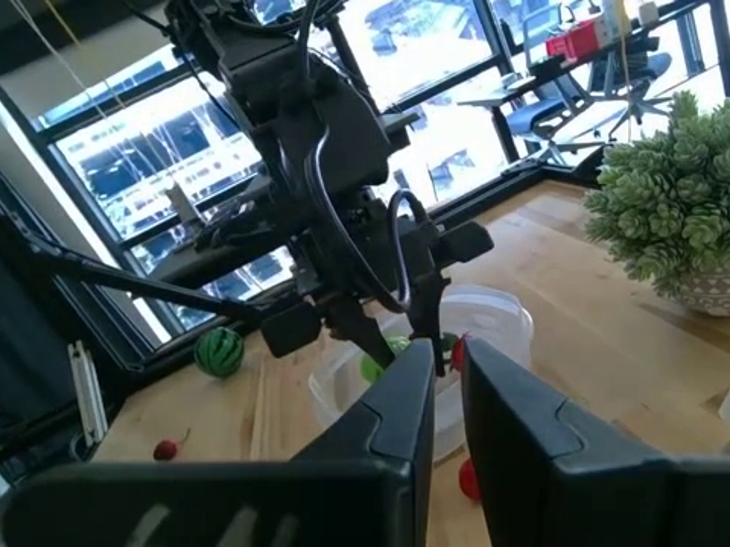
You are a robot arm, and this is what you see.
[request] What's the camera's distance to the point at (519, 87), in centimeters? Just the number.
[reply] 232.0
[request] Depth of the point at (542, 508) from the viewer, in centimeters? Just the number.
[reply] 5.8
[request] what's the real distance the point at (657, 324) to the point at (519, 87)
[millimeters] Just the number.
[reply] 2234
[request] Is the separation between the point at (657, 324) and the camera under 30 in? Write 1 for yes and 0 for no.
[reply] 1
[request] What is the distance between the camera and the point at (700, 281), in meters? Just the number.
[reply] 0.309
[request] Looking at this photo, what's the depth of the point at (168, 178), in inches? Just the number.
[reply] 134.2
